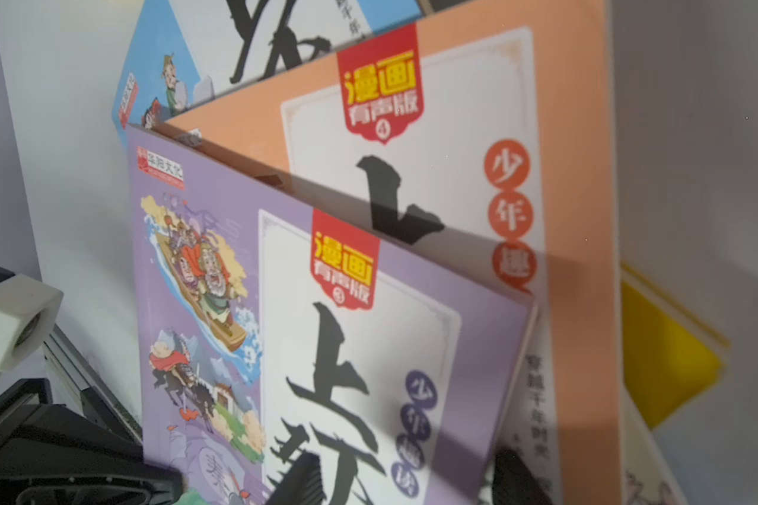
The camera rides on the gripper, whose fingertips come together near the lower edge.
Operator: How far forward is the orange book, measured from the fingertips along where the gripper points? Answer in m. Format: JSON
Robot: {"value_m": 0.02}
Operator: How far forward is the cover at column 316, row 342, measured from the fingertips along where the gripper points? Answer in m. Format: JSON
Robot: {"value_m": 0.03}
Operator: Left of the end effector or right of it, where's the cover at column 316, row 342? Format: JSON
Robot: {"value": "left"}
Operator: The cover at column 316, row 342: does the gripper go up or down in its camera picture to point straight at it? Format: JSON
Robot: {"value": "up"}
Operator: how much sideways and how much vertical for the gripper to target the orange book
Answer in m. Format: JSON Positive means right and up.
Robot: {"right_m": 0.01, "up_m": 0.07}
